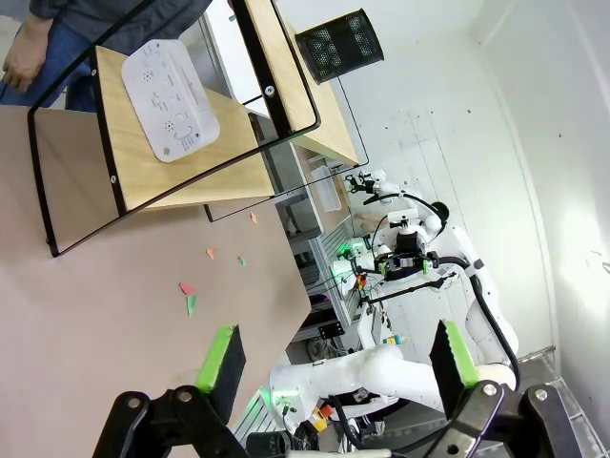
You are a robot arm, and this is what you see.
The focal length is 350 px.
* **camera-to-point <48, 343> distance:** 31 centimeters.
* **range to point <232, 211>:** 84 centimeters.
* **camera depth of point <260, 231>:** 96 centimeters.
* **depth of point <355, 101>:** 350 centimeters.
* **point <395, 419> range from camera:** 350 centimeters.
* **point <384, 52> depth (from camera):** 329 centimeters.
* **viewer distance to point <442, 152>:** 331 centimeters.
